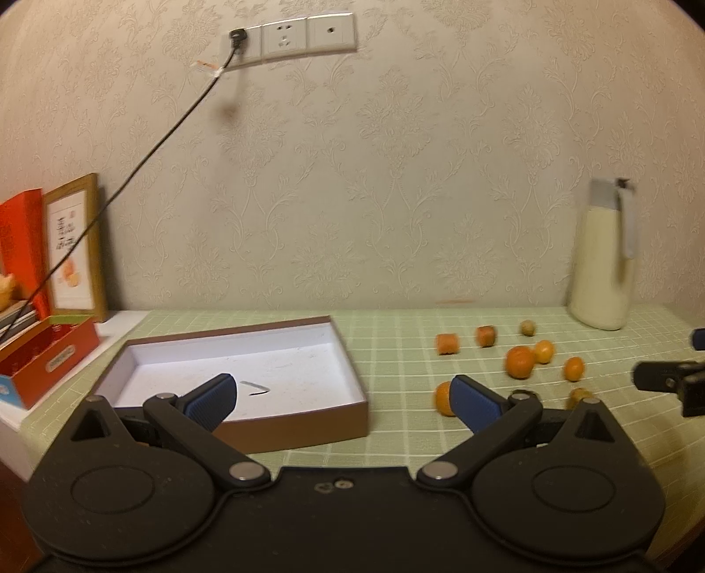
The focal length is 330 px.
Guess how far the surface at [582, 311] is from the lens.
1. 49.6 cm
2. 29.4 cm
1
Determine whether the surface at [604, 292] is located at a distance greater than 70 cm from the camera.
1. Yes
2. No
2
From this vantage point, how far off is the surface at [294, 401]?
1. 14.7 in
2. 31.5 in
1
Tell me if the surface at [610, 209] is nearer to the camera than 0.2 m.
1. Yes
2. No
2
